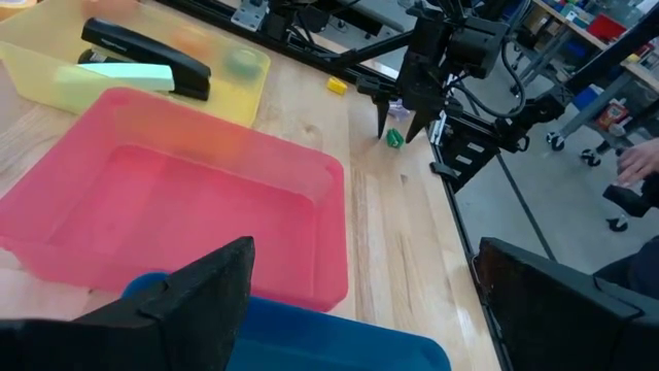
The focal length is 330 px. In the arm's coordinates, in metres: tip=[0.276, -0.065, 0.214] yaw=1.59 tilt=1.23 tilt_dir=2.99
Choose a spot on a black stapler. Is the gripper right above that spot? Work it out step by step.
Black stapler: pixel (127, 42)
Where the gripper would land: below the image
Offset right in the image: about -0.217 m
Offset up in the image: about 0.351 m
Image right, in the arm's axes = (cos(yaw), sin(yaw)) = (cos(1.59), sin(1.59)) = (-0.019, 1.000)
Image up, in the arm's axes = (-sin(yaw), cos(yaw)) = (-1.000, -0.019)
Move = offset right * image right + offset up * image up = -0.217 * (-0.019, 1.000) + 0.351 * (-1.000, -0.019) = (-0.347, -0.224) m
Goal = tip + move = (0.276, -0.065) + (-0.347, -0.224) = (-0.071, -0.289) m
Length of the move = sqrt((-0.347)^2 + (-0.224)^2) = 0.413 m
Lined up (within 0.02 m)? 0.413 >= 0.02, so no
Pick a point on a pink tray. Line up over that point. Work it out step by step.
Pink tray: pixel (161, 181)
Where the gripper would land: below the image
Offset right in the image: about -0.116 m
Offset up in the image: about 0.202 m
Image right, in the arm's axes = (cos(yaw), sin(yaw)) = (cos(1.59), sin(1.59)) = (-0.019, 1.000)
Image up, in the arm's axes = (-sin(yaw), cos(yaw)) = (-1.000, -0.019)
Move = offset right * image right + offset up * image up = -0.116 * (-0.019, 1.000) + 0.202 * (-1.000, -0.019) = (-0.200, -0.120) m
Goal = tip + move = (0.276, -0.065) + (-0.200, -0.120) = (0.076, -0.185) m
Length of the move = sqrt((-0.200)^2 + (-0.120)^2) = 0.233 m
Already lined up (within 0.02 m)? 0.233 >= 0.02, so no
